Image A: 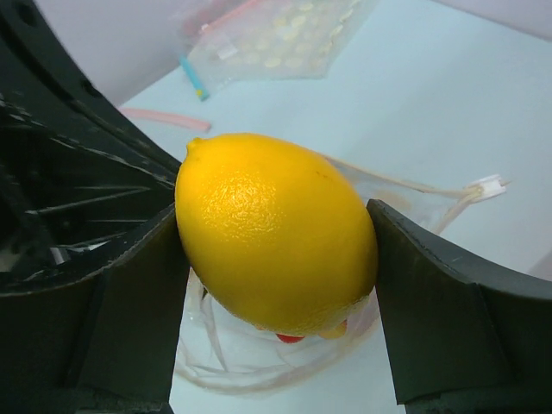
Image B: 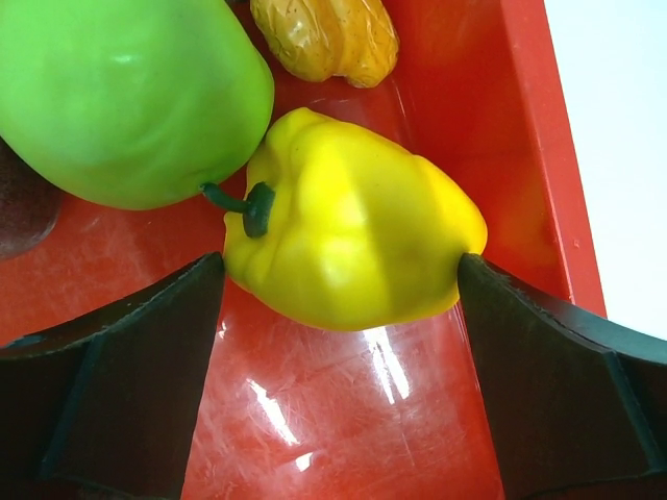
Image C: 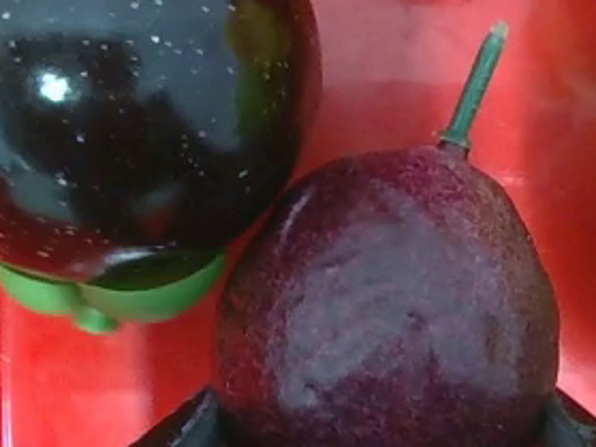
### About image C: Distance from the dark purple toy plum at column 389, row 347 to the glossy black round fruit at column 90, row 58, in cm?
5.3 cm

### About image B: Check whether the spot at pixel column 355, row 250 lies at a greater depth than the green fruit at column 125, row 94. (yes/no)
Yes

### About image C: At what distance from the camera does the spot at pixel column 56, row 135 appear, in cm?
10.9 cm

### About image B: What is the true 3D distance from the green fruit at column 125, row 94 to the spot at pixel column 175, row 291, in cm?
5.0 cm

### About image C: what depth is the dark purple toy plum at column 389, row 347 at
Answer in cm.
11.1 cm

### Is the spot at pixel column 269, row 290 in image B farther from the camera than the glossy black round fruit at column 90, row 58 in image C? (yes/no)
Yes

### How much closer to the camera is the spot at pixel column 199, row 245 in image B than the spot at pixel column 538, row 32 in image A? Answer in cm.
30.1 cm

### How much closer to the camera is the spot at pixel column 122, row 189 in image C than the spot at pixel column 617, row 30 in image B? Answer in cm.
10.4 cm

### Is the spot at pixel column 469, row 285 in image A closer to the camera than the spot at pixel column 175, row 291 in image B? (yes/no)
Yes

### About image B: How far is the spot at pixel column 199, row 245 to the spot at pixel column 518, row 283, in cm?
12.8 cm

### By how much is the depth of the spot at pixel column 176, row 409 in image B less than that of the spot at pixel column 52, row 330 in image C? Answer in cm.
6.8 cm

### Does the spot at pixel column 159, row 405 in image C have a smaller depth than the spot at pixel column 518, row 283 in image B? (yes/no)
No

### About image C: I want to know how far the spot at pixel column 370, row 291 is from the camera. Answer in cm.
11.2 cm

